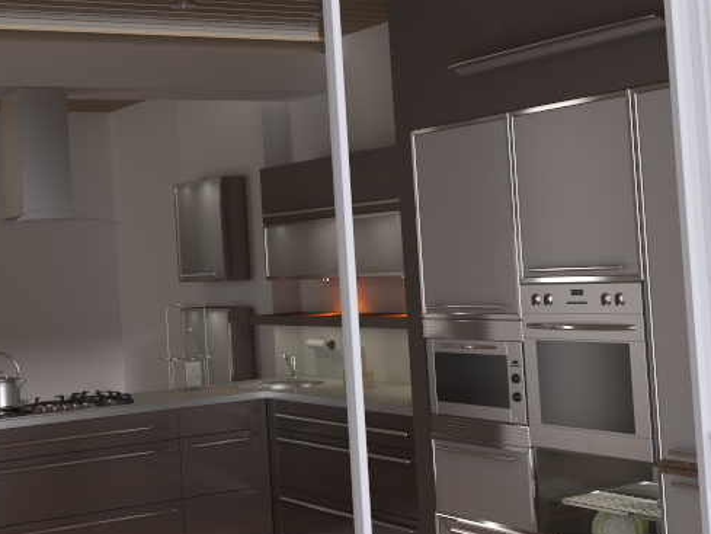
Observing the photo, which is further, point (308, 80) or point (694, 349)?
point (308, 80)

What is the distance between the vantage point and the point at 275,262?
681 cm

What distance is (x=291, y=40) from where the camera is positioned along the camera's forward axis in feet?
22.0

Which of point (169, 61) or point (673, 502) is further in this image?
point (169, 61)

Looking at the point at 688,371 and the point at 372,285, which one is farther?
the point at 372,285

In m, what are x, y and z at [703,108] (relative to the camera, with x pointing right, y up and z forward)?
(0.88, 0.41, 3.36)

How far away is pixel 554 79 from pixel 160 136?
4.47 meters

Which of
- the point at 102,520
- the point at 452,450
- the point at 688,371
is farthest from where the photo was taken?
the point at 102,520

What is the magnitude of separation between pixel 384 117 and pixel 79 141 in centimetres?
341

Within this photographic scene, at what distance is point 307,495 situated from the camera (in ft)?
20.3

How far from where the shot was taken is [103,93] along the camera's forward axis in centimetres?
632

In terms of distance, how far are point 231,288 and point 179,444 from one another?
1546 mm

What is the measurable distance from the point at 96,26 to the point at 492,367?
98.4 inches

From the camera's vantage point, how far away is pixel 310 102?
7013 mm

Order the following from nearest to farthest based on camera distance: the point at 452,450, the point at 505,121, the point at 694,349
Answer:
the point at 694,349 < the point at 505,121 < the point at 452,450

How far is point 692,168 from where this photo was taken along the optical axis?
3.37 metres

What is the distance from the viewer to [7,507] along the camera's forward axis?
5.70 meters

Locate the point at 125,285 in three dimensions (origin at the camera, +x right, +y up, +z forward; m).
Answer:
(-1.65, -0.14, 9.17)

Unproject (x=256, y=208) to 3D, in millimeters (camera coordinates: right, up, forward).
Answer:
(-559, 328, 7260)

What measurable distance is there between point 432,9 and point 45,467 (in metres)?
2.65

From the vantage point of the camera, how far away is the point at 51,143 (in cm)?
601

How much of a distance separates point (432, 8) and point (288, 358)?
2.42 m

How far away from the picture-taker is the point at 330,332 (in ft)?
22.9
